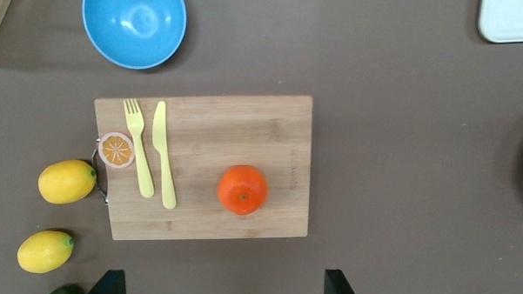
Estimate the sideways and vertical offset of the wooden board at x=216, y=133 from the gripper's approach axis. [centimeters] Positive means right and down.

(-3.8, -5.6)

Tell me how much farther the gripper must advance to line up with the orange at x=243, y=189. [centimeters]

32.3

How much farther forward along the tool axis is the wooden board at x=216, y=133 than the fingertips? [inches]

14.3

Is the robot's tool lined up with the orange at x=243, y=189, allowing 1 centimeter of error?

nope

